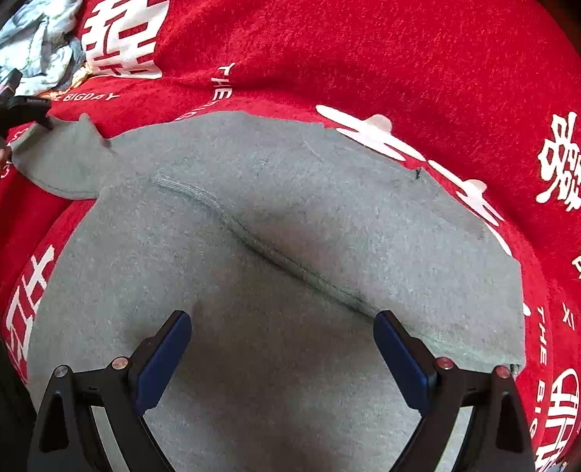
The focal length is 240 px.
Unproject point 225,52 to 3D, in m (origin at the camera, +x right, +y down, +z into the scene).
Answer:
(-0.097, -0.292, 0.285)

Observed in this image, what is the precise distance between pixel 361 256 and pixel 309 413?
0.104m

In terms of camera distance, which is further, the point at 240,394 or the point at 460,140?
the point at 460,140

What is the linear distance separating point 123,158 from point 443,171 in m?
0.433

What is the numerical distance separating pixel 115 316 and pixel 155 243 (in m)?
0.056

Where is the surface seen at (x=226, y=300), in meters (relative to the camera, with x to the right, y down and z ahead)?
(-0.037, 0.037, 0.132)

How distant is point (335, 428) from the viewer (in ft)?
0.333

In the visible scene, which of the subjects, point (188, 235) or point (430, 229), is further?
point (430, 229)

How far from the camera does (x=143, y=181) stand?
161mm

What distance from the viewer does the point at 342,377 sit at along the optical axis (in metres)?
0.118

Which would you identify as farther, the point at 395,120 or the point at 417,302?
the point at 395,120

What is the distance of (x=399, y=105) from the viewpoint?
0.858 feet

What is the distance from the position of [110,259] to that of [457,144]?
40.9cm

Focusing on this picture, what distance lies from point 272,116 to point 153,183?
0.631 feet

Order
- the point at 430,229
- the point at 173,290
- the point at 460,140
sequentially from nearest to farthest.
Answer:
the point at 173,290 < the point at 430,229 < the point at 460,140

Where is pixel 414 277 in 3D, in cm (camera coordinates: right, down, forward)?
(8.7, 2.8, 14.9)

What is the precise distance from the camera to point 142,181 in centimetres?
16.1

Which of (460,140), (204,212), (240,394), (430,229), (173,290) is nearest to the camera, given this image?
(240,394)

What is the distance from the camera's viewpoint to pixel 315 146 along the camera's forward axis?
0.240 meters

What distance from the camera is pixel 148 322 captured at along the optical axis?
118 millimetres

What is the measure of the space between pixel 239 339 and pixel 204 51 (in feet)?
1.377

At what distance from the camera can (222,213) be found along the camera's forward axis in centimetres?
15.3

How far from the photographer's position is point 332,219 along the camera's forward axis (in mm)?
170
